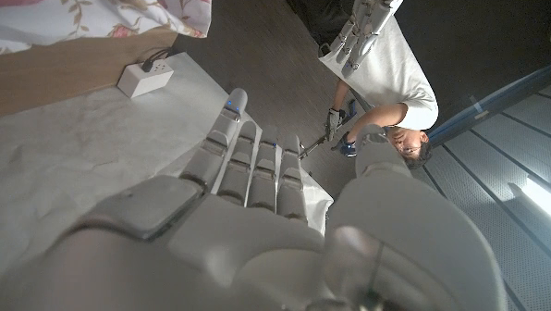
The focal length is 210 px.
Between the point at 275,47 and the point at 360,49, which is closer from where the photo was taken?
the point at 360,49

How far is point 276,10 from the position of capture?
1516 mm

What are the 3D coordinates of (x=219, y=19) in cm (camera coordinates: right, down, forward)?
(-43.2, -96.6, 161.6)

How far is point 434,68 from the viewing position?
151.1cm

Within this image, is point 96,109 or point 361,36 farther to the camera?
point 96,109

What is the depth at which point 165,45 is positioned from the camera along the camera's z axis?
600 mm

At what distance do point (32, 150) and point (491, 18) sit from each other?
7.137ft

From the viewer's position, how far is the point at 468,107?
1.586m

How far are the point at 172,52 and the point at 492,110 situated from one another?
2188 mm

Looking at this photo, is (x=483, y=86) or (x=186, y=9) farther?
(x=483, y=86)

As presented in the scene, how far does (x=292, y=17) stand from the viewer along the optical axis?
4.991 feet

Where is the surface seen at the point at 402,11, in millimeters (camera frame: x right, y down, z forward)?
(860, -896, 1400)

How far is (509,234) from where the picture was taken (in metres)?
1.084

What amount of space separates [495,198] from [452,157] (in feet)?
1.413

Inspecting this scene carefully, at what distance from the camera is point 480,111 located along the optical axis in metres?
1.583

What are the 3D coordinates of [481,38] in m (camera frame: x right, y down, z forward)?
(1.370, -0.718, 1.370)

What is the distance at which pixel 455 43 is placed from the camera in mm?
1416

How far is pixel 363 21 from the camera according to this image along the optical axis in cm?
30.2

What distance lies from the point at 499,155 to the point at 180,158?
1954 millimetres

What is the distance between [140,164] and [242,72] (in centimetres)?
149.4

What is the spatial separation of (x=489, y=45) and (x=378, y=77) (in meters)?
1.144

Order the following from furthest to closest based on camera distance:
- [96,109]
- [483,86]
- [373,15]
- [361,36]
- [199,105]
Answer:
1. [483,86]
2. [199,105]
3. [96,109]
4. [361,36]
5. [373,15]

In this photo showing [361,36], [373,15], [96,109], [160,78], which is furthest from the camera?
[160,78]
